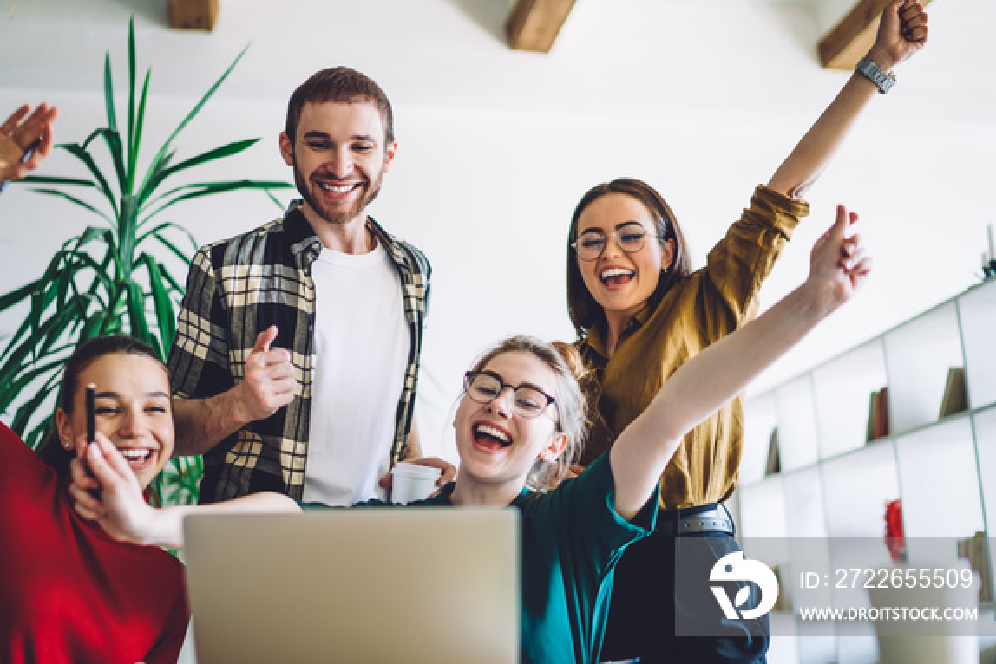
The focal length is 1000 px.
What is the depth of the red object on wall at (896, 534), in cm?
423.4
